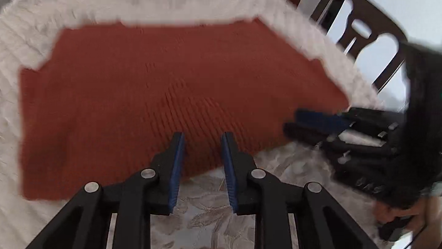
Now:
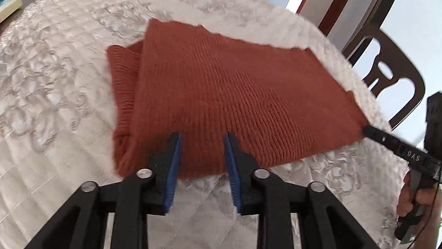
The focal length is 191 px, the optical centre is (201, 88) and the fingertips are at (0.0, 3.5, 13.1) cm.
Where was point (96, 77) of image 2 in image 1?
[16, 102]
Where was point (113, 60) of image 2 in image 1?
[22, 83]
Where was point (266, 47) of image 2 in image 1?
[199, 27]
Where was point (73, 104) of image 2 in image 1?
[0, 133]
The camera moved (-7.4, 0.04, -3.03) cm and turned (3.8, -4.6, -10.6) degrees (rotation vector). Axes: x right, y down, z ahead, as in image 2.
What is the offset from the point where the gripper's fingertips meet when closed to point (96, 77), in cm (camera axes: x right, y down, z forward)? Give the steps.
In image 1: (16, 102)
Lens distortion: too large to triangulate
Depth by eye ≈ 16.9 cm
Right of the camera ≈ -10.5 cm
Down from the camera ≈ -1.1 cm
Offset = (right, down, depth) − fingertips = (-10.5, -1.1, 16.9) − (0.0, 3.5, 13.1) = (-10.5, -4.6, 3.8) cm
Between the fingers? no
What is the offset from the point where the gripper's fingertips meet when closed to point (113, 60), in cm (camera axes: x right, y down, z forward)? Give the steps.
In image 1: (22, 83)
Lens distortion: too large to triangulate
Depth by eye ≈ 16.2 cm
Right of the camera ≈ -8.1 cm
Down from the camera ≈ -2.6 cm
Offset = (right, down, depth) − fingertips = (-8.1, -2.6, 16.2) − (0.0, 3.5, 13.1) = (-8.1, -6.1, 3.1) cm
Between the fingers? no
